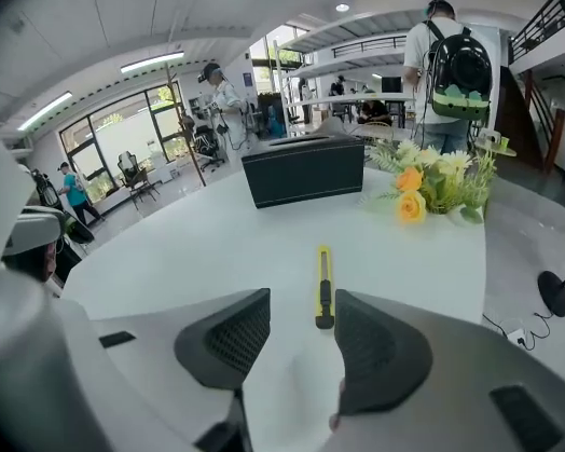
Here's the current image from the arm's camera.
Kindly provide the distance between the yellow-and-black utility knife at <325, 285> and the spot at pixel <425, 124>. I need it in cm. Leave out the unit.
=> 116.0
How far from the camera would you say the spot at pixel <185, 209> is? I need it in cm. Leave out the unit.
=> 36.8
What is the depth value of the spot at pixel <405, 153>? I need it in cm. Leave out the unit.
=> 21.4
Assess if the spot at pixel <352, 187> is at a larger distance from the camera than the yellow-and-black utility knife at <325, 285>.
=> yes
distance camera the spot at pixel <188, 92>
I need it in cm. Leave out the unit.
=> 338.6
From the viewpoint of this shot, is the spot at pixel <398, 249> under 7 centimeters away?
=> no
